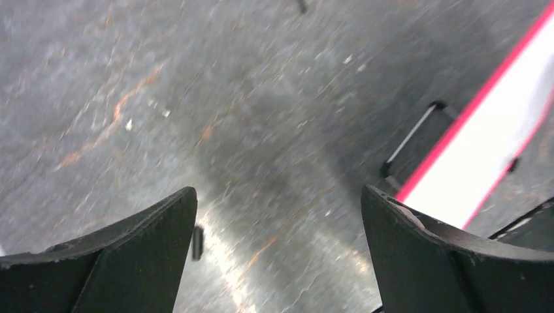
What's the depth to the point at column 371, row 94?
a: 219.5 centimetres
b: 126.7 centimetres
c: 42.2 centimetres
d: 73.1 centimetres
c
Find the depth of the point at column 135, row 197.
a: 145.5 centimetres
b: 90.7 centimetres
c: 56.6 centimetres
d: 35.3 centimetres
d
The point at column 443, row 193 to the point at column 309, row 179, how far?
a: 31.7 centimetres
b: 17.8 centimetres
b
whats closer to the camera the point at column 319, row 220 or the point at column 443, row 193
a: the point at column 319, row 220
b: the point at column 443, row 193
b
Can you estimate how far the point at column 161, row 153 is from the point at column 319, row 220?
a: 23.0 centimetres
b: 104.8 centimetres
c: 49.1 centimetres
a
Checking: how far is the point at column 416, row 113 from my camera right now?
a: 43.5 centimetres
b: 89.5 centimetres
a
